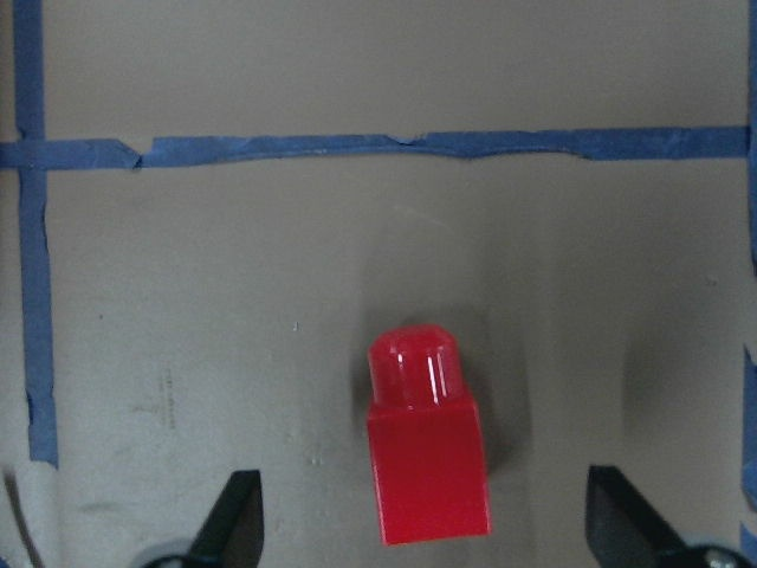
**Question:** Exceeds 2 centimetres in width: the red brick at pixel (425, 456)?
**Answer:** Yes

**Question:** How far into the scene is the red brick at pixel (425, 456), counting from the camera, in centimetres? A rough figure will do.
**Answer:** Close to 15 centimetres.

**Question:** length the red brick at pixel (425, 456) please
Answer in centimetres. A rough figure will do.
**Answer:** It comes to about 6 centimetres.

